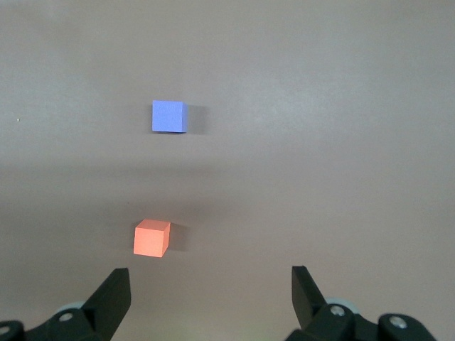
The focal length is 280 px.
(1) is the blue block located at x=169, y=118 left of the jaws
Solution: Yes
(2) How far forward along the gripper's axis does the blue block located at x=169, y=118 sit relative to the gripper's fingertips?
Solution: 400 mm
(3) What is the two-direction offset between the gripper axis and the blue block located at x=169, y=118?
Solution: Left by 104 mm and up by 119 mm
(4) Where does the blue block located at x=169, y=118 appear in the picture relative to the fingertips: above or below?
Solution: Above
